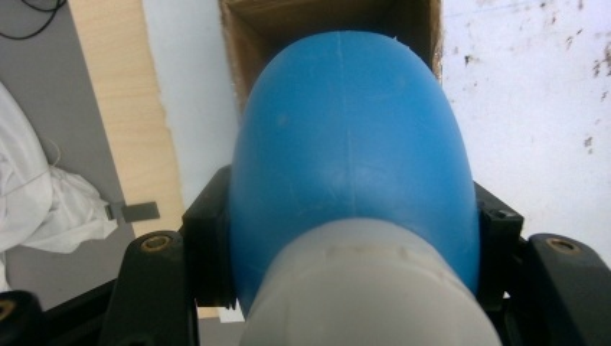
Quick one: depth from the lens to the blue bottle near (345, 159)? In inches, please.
2.6 in
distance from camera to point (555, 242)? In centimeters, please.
7.0 cm
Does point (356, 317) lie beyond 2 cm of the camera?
yes
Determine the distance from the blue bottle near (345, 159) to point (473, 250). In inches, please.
1.5 in
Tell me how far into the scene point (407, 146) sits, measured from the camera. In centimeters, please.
6.9 cm
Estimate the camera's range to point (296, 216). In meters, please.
0.067 m
